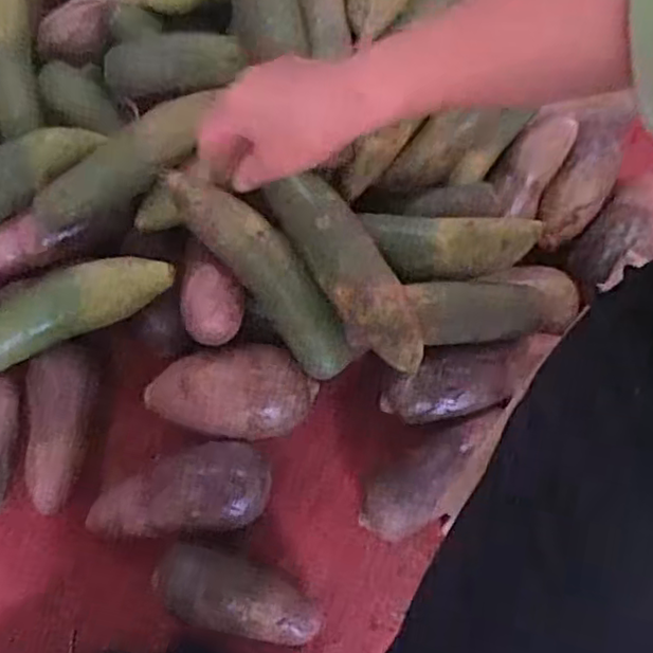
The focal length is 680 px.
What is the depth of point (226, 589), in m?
0.597
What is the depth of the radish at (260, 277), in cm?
62.4
